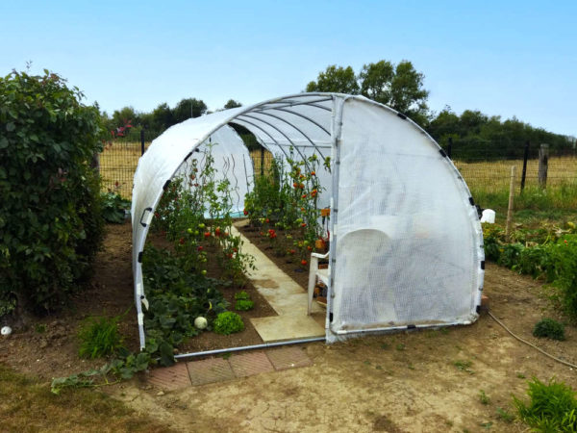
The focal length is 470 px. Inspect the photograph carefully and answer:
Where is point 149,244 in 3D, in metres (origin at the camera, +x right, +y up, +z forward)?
(-1.81, -0.37, 6.14)

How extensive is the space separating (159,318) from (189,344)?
1.29 feet

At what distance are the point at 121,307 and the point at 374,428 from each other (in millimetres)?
2923

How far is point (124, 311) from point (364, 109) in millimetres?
3076

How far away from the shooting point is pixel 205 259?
577cm

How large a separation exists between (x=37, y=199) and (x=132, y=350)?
1.49 m

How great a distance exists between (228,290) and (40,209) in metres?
2.33

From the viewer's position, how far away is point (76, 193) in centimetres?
453

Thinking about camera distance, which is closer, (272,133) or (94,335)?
(94,335)

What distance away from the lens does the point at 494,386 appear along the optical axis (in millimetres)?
3643

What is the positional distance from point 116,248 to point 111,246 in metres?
0.15

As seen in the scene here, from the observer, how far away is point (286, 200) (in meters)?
7.61

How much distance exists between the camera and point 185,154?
3.87 metres

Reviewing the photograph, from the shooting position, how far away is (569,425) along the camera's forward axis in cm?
285

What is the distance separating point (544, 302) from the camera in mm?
5363

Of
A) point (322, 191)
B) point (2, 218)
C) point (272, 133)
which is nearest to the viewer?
point (2, 218)

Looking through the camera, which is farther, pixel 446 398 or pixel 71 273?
pixel 71 273

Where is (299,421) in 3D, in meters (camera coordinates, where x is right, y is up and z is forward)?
(0.07, -1.37, 3.16)

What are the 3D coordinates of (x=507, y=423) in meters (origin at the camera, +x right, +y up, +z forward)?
(1.46, -1.38, 3.16)

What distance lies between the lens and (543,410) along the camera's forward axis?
9.96 feet

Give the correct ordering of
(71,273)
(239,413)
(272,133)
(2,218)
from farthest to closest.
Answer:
(272,133) → (71,273) → (2,218) → (239,413)

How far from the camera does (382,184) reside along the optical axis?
434cm

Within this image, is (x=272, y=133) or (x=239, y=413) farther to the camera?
(x=272, y=133)
